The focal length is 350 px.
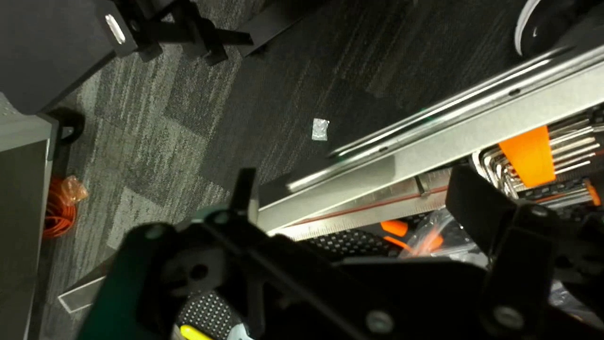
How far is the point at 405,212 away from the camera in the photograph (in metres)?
0.24

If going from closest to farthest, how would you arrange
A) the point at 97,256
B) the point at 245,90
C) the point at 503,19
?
the point at 503,19 → the point at 245,90 → the point at 97,256

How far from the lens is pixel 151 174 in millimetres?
1278

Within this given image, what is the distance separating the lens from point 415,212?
23.8 cm

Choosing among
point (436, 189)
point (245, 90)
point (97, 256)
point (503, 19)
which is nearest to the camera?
point (436, 189)

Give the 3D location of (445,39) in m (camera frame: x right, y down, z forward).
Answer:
(0.369, -0.344, 0.902)

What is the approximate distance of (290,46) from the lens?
1011 mm

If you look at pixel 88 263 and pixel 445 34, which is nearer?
pixel 445 34

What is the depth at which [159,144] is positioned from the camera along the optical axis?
1.23 meters

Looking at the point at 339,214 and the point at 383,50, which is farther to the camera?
the point at 383,50

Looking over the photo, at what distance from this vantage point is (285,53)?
1021 millimetres

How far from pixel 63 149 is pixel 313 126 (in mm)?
1008

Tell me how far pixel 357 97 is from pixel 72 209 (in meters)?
1.23

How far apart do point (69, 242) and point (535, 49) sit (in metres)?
1.77

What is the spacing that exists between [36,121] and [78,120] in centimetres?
18.3

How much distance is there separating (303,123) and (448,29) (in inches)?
18.44

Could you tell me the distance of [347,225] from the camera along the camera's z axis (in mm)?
249

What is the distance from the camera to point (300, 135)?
108.5 centimetres

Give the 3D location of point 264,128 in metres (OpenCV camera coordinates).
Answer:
(-0.126, -0.139, 1.109)

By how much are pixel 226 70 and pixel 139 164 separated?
0.51 meters

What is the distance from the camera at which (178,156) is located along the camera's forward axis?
4.014 ft

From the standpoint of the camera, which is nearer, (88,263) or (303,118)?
(303,118)

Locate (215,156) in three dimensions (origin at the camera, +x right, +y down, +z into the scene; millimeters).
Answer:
(-301, -53, 1185)
